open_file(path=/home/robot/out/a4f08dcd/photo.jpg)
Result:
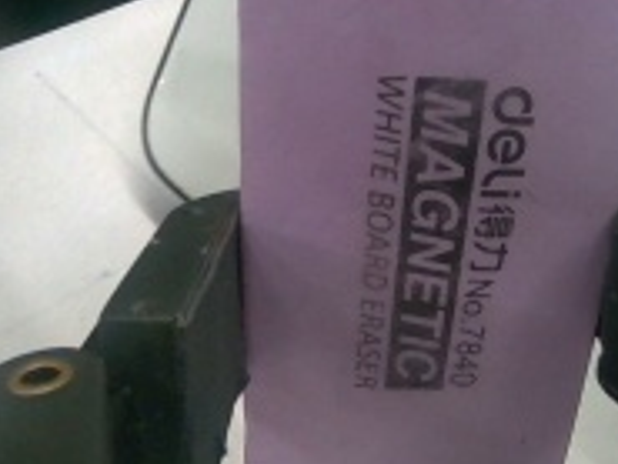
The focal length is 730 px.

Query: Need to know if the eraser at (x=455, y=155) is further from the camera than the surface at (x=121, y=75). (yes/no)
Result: No.
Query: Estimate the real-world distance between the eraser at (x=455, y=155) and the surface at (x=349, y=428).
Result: 0.040 m.
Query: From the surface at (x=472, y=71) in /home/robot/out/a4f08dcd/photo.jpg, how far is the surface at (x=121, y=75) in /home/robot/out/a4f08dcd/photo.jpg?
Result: 0.391 m.
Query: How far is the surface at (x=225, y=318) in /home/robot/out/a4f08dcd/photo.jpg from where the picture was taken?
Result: 0.086 m.
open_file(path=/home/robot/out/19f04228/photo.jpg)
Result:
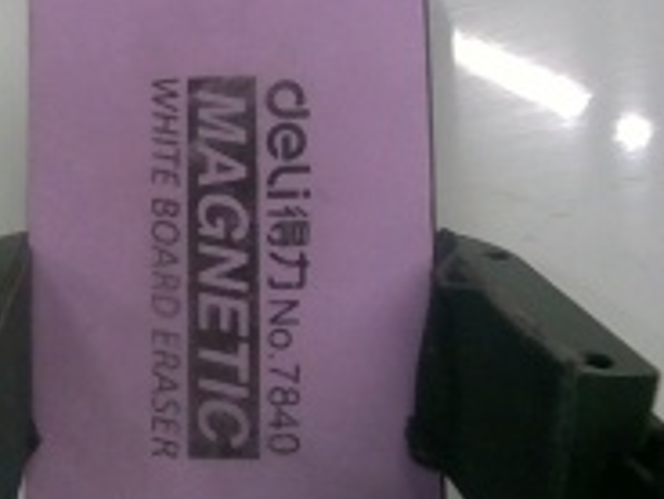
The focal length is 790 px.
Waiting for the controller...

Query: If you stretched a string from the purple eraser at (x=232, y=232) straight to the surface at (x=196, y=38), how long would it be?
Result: 0.023 m.
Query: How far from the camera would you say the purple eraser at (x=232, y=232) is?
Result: 0.089 m.
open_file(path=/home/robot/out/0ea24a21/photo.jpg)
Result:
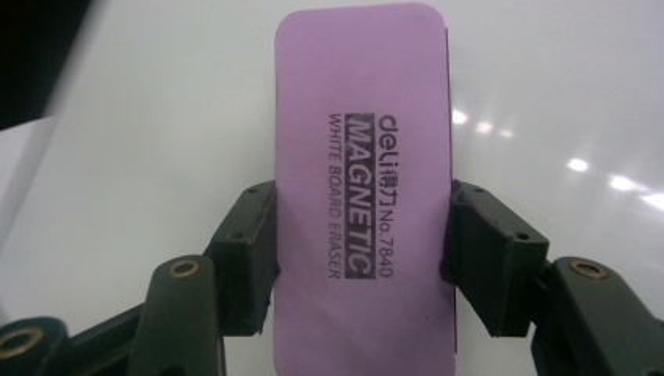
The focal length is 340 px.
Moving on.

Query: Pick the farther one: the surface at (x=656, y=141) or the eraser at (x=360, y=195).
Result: The surface at (x=656, y=141).
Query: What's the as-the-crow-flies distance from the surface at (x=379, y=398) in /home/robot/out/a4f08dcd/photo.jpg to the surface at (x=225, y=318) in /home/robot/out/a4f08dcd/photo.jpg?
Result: 0.025 m.
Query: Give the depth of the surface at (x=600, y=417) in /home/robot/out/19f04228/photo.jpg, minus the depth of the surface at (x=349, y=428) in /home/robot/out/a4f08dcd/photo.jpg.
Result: -0.026 m.
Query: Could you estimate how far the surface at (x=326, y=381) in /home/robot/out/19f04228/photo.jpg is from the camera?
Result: 0.091 m.
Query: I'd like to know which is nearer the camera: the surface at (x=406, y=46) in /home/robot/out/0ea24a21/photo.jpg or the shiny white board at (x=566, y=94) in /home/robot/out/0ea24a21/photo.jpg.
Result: The surface at (x=406, y=46) in /home/robot/out/0ea24a21/photo.jpg.
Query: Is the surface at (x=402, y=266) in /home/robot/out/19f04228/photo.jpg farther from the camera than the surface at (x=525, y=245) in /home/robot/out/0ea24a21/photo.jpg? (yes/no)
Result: Yes.
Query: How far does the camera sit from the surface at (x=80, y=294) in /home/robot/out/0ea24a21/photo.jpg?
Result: 0.225 m.
